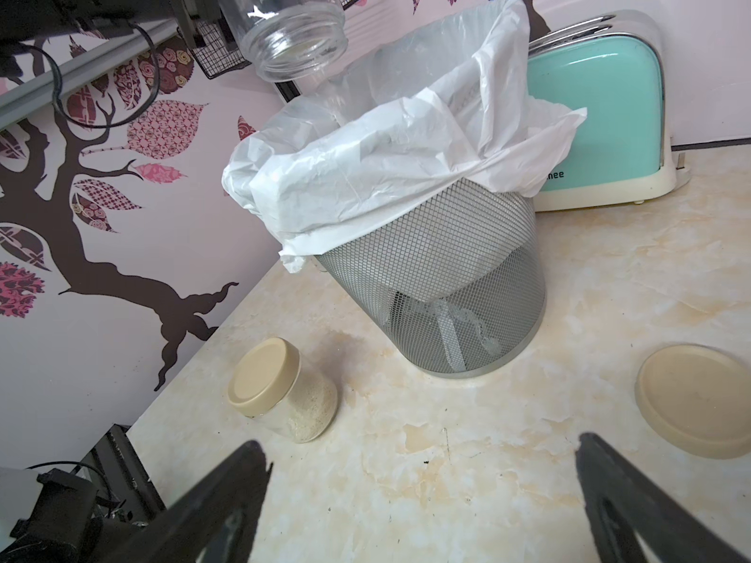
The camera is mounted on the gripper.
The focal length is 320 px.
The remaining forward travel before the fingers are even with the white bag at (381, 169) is 5 inches.
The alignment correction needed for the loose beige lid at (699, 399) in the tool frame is 9 inches right and 5 inches down.
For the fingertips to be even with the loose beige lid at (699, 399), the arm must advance 5 inches.
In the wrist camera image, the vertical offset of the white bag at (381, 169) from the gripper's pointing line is 2 inches up.
